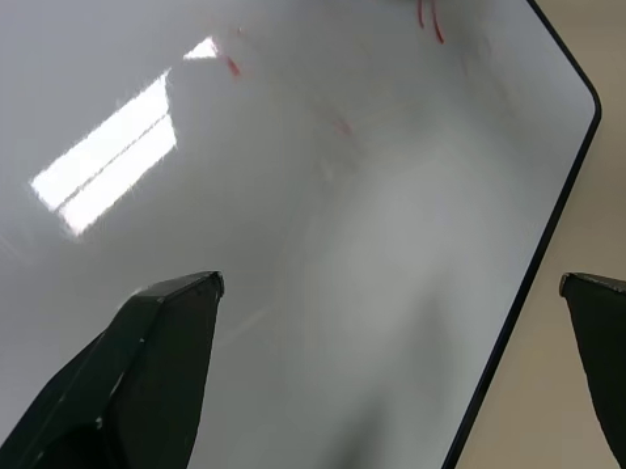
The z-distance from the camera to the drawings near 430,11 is 8 in.
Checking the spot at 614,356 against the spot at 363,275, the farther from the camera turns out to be the spot at 363,275.
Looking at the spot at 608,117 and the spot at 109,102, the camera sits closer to the spot at 109,102.
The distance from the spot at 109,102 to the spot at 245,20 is 2 in.
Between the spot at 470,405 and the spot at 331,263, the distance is 3 in.
